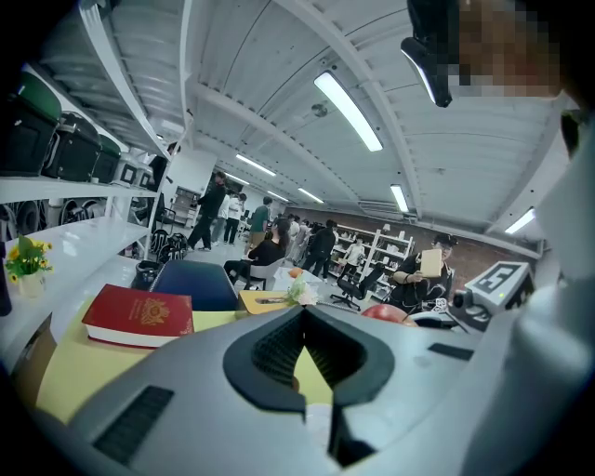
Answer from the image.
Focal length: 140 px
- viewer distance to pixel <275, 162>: 376 cm
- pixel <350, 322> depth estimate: 7 cm
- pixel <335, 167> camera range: 310 cm
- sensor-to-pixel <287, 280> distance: 194 cm
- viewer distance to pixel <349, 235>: 464 cm
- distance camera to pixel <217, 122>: 238 cm
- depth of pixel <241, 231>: 538 cm
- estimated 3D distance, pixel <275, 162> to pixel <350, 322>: 437 cm
